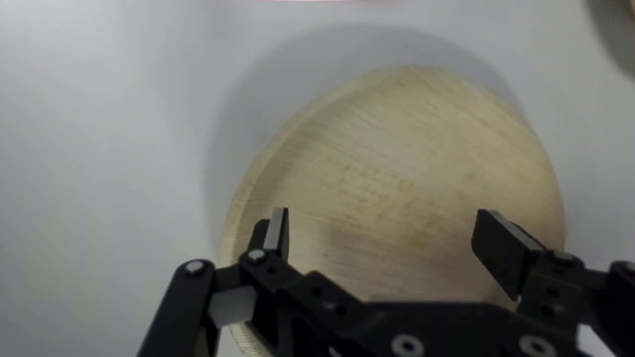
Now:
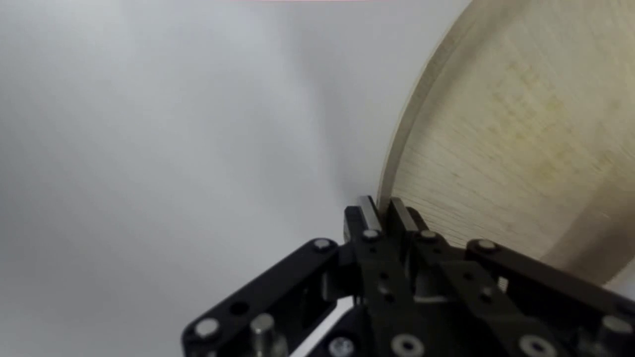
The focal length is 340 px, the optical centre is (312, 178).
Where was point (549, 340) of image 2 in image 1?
on the gripper
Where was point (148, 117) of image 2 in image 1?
[86, 206]
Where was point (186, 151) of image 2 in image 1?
[123, 235]
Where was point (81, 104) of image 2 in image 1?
[22, 195]
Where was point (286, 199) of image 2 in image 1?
hidden
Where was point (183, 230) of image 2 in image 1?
[117, 306]
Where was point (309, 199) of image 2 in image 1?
hidden
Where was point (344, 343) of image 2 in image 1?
on the gripper
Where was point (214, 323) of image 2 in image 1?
on the gripper
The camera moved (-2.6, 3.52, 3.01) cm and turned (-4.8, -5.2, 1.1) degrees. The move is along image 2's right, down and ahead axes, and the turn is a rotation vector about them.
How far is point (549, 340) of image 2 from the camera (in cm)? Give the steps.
Match in image 1: it moves with the camera, so can't triangulate
Estimated depth: about 7.0 cm
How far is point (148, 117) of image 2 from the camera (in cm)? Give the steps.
Match in image 1: (86, 206)
Lens distortion: small
Corrected for the turn = (86, 206) rotated by (4.8, 5.2, -1.1) degrees = (129, 181)
Disparity in y = 181 - 117 = 64 px
Pixels from centre = 181 - 178 = 3 px
Depth = (focal length * move down - pixels from centre * move ahead) / disparity = (340 * 3.52 - 3 * 3.01) / 64 = (1196.8 - 9.03) / 64 = 1187.77 / 64 = 18.6 cm
